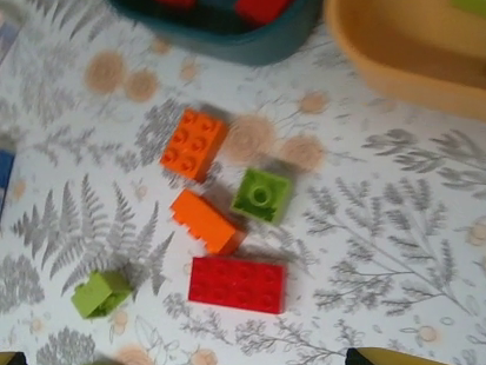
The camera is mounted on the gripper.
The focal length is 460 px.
Does the small orange plastic brick located at 195,143 need to move down or up in the image so that it reaches the shallow orange plastic tub located at 420,50?
up

Does the small orange plastic brick located at 195,143 have a width smaller than 7 cm? Answer yes or no.
Yes.

Is the orange lego located at 206,225 narrow enough for a 0.98 cm grip? Answer yes or no.
No.

Taking the shallow orange plastic tub located at 420,50 as the reference point, is the small orange plastic brick located at 195,143 to the right or to the left in the picture?
left

Taking the orange lego located at 206,225 as the fixed target, in which direction, right or left, must the shallow orange plastic tub located at 420,50 travel within the frame?
left

To drag the small orange plastic brick located at 195,143 across to the orange lego located at 206,225, does it go up or down in the image?
down

